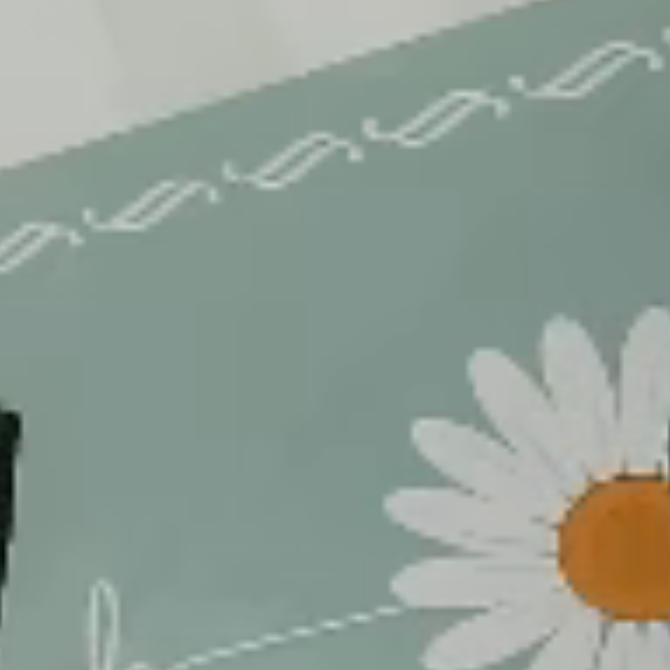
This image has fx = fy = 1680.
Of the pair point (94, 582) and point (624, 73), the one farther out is point (94, 582).
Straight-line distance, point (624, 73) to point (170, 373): 127 mm.
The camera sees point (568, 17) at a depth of 359 mm.
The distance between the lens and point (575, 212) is 373 mm.
